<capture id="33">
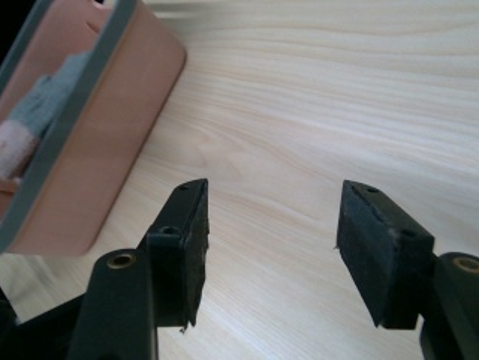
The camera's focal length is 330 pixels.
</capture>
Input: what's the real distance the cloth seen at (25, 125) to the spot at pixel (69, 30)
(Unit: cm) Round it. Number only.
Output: 16
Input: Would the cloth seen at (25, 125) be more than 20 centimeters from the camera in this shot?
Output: Yes.
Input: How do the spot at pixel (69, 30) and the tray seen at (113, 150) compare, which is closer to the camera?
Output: tray seen at (113, 150)
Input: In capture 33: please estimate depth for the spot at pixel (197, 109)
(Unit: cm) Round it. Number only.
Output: 31
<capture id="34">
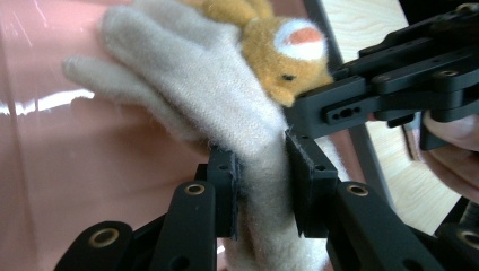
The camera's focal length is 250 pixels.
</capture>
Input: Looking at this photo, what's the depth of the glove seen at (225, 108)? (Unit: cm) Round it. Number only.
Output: 9
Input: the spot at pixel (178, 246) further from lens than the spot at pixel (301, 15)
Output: No.
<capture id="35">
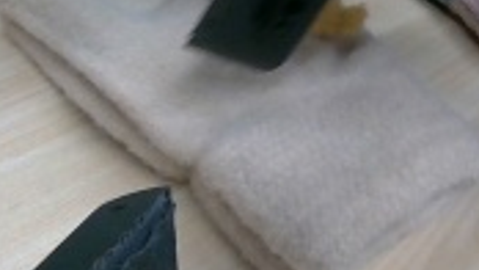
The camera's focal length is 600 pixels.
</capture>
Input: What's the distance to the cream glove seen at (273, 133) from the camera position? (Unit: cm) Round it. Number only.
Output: 18
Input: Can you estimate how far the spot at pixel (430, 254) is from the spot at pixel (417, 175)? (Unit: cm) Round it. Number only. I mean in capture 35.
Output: 3
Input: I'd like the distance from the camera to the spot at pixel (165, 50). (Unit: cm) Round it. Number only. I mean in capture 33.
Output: 31
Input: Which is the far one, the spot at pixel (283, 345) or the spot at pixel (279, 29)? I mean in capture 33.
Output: spot at pixel (279, 29)
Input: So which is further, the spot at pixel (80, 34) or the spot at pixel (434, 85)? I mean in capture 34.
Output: spot at pixel (80, 34)
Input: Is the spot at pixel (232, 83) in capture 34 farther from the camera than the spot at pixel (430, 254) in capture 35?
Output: No.
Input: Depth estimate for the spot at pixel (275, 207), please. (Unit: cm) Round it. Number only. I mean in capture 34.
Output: 9
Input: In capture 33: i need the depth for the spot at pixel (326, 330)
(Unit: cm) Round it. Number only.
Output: 19
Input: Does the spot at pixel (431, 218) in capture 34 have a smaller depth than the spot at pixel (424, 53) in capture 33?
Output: No.
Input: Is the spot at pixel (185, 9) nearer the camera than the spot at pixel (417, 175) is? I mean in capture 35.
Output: No.
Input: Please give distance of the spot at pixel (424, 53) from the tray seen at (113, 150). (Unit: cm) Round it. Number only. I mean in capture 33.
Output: 26
